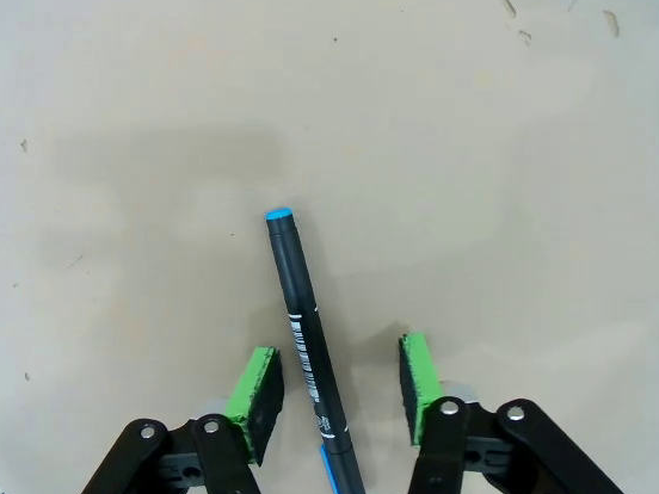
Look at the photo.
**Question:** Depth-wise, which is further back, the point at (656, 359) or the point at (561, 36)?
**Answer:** the point at (656, 359)

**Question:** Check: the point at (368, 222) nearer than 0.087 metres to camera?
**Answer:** no

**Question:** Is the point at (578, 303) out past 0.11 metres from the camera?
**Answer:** yes

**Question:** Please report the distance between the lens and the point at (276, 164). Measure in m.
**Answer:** Its depth is about 0.14 metres.

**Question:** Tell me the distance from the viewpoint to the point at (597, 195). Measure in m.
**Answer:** Approximately 0.16 metres.

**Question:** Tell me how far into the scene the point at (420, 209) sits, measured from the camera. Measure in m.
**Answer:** Depth: 0.15 metres.

